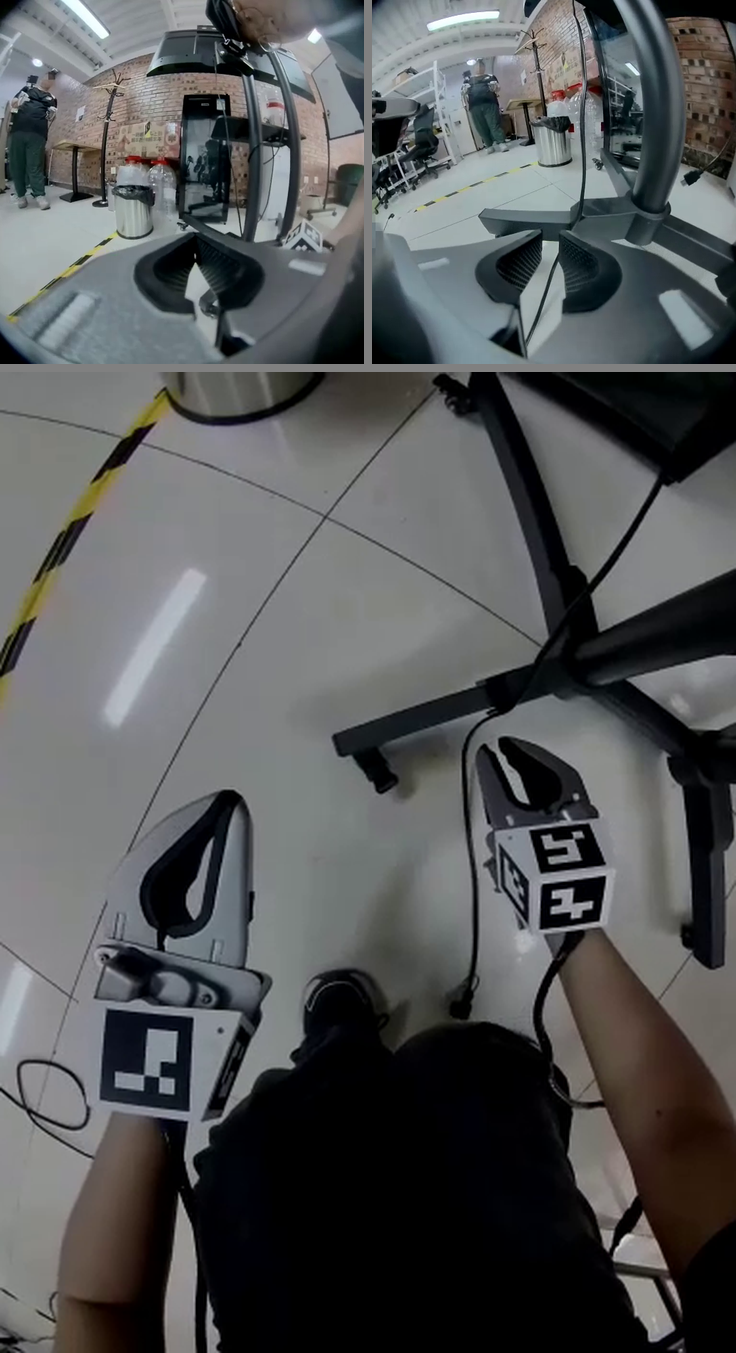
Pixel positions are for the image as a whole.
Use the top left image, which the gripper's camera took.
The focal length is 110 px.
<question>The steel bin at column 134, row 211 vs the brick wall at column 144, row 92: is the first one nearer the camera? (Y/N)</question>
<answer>Y</answer>
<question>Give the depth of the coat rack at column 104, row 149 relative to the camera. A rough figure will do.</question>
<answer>approx. 1029 millimetres</answer>
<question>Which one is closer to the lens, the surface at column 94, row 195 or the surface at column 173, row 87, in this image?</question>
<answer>the surface at column 173, row 87</answer>
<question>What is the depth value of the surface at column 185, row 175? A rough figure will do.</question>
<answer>approx. 741 millimetres</answer>
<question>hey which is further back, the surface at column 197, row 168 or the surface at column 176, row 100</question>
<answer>the surface at column 176, row 100</answer>
